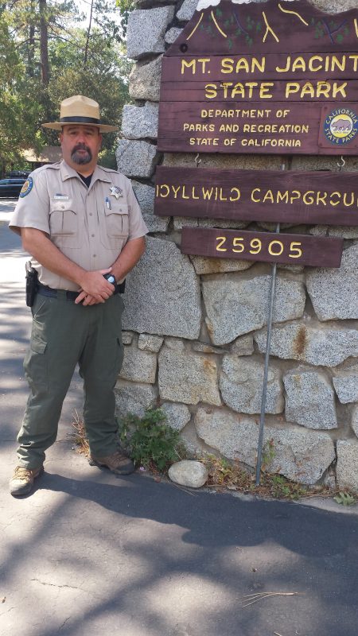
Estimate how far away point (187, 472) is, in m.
3.172
